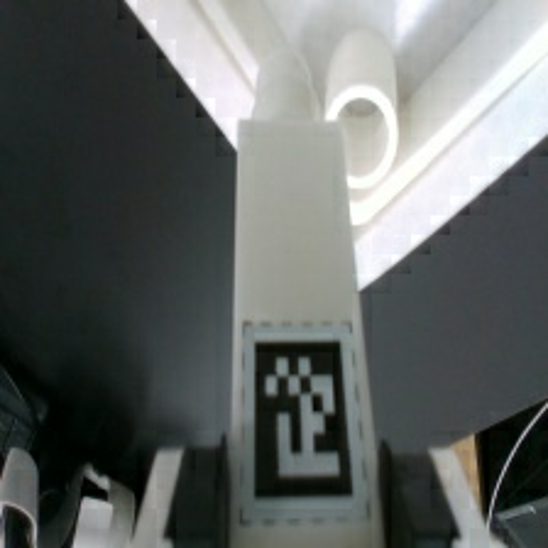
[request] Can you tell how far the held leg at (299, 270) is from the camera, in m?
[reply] About 0.086 metres
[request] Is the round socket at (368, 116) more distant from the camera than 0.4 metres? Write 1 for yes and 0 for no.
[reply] 0
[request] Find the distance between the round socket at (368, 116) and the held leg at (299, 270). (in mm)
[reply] About 124 millimetres
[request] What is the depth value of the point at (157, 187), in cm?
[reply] About 25.3 centimetres
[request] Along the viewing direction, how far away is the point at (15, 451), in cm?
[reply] About 40.3 centimetres
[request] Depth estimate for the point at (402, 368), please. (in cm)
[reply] About 29.7 centimetres
